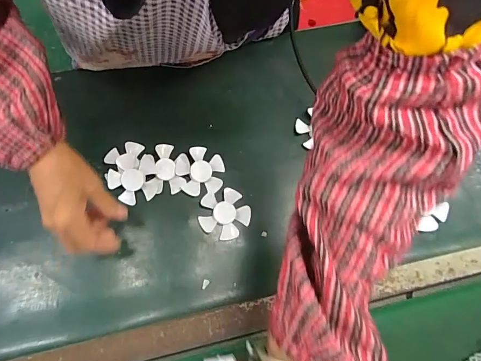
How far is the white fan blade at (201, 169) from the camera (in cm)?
48.7
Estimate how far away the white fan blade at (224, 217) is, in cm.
47.3
